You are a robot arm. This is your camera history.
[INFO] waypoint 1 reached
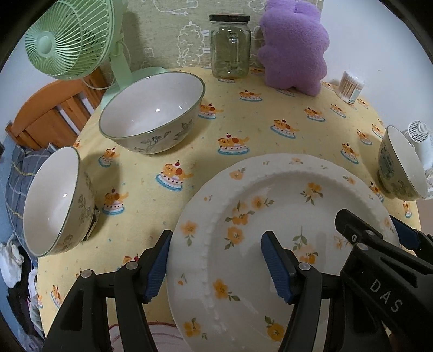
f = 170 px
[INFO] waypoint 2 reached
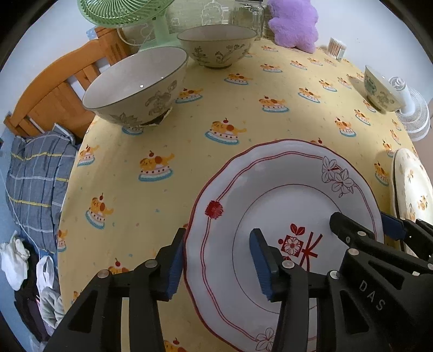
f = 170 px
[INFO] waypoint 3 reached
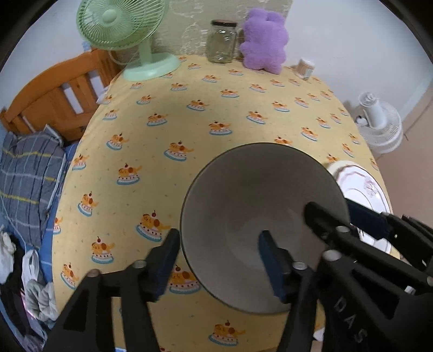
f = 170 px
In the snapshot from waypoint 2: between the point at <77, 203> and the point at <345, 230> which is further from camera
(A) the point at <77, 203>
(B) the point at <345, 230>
(A)
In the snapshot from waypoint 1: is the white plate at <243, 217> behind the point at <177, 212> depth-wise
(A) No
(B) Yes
(A)
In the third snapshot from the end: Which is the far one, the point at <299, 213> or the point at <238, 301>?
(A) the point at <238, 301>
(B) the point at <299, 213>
(B)
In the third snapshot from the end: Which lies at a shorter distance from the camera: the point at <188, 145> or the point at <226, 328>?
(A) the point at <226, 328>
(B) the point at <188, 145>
(A)
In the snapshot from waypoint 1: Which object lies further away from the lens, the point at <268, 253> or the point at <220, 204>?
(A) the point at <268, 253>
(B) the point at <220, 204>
(B)
